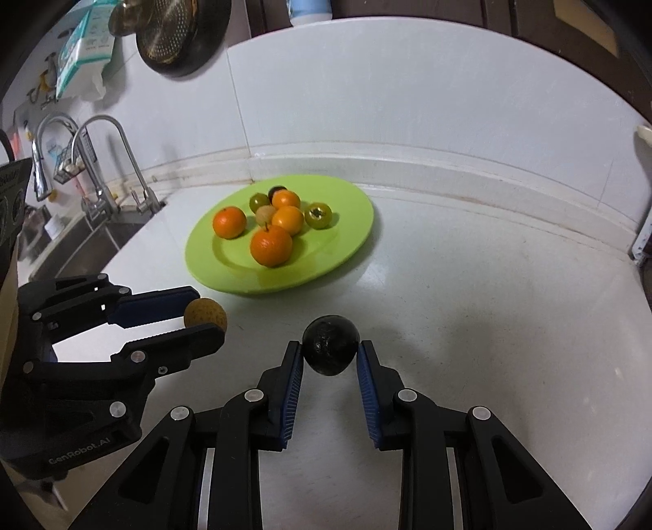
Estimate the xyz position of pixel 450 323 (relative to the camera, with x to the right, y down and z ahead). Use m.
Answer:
(0.096, 0.034, 0.180)

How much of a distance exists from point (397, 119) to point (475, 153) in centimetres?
11.2

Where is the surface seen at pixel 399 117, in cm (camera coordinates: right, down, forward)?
(8.9, -20.6, 26.1)

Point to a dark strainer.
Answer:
(183,32)

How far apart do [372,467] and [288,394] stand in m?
0.090

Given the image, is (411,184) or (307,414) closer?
(307,414)

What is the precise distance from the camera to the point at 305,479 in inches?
4.55

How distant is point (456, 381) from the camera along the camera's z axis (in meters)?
0.148

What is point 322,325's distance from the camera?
0.114 metres

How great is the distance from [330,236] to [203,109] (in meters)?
0.335

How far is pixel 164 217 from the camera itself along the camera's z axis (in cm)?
36.8

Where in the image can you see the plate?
(350,232)

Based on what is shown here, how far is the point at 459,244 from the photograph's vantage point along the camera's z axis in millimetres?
239

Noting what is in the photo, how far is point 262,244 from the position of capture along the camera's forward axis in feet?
0.710

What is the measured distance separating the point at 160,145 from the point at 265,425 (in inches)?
23.19

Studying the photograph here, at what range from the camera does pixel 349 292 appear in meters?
0.212

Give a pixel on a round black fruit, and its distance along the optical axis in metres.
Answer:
(331, 350), 0.109 metres

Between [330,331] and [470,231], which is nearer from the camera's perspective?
[330,331]

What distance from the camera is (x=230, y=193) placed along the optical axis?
380mm

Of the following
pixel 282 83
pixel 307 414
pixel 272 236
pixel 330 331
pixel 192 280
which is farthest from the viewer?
pixel 282 83
